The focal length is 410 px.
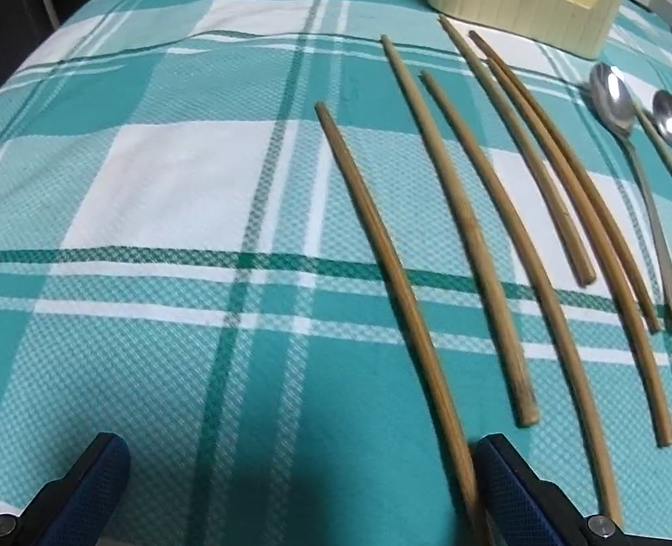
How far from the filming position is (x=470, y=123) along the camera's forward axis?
0.191 metres

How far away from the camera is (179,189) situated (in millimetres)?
154

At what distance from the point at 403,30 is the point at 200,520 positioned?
0.291 metres

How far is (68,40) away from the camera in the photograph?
0.243 m

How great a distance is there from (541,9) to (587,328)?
26.1 centimetres

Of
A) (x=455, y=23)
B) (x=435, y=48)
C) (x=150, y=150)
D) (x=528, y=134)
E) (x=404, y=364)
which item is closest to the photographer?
(x=404, y=364)

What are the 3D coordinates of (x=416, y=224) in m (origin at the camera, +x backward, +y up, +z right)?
(-0.152, 0.018, 0.030)

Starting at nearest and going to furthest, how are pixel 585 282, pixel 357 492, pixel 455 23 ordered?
pixel 357 492
pixel 585 282
pixel 455 23

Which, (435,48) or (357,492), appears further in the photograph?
(435,48)

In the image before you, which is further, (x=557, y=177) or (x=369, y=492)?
(x=557, y=177)

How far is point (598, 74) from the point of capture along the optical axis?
0.214 meters

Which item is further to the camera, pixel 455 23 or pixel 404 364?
pixel 455 23

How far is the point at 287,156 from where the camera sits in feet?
0.545

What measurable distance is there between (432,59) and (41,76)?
265mm

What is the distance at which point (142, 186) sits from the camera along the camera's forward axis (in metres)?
0.155

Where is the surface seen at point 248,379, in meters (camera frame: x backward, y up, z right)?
(-0.115, -0.031, -0.026)

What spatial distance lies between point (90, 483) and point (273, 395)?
0.187 ft

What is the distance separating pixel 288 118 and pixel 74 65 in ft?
0.591

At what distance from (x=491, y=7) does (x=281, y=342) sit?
0.297 m

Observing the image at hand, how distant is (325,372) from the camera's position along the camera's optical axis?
118 millimetres

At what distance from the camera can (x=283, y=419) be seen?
0.360 feet

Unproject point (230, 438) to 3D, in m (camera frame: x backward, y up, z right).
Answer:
(-0.106, -0.046, -0.029)

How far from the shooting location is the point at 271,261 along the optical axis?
13.8 cm
